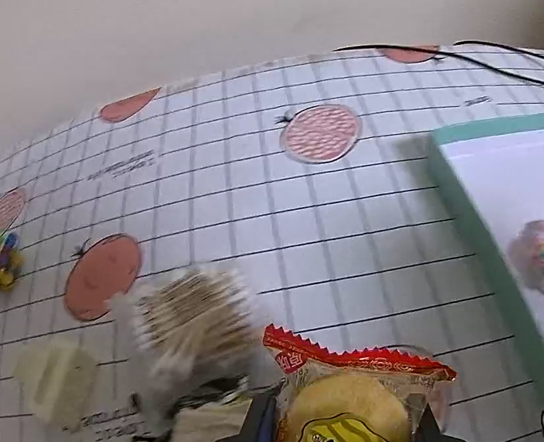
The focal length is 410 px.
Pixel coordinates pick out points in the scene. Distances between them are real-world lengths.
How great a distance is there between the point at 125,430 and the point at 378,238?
0.219 m

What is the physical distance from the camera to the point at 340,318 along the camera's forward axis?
0.252 metres

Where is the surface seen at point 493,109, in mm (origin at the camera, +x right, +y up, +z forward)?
(251, 144, 420)

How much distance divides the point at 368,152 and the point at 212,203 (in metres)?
0.143

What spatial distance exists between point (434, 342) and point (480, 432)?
0.220 feet

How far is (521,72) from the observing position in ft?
1.497

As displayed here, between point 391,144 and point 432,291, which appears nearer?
point 432,291

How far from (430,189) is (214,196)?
0.181 m

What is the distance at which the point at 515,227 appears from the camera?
0.301 meters

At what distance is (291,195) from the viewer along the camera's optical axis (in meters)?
0.321

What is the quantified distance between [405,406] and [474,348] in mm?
175

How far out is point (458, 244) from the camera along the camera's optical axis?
293 millimetres

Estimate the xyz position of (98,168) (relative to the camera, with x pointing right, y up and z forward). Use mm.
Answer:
(-159, 53, 348)

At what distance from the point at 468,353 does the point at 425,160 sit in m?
0.188

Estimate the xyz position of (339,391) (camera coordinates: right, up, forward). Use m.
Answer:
(0.017, -0.044, 0.097)

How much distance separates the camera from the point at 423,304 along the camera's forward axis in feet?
0.847

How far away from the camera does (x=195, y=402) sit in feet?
0.651

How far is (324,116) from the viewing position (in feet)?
1.274

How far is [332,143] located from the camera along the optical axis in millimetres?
360
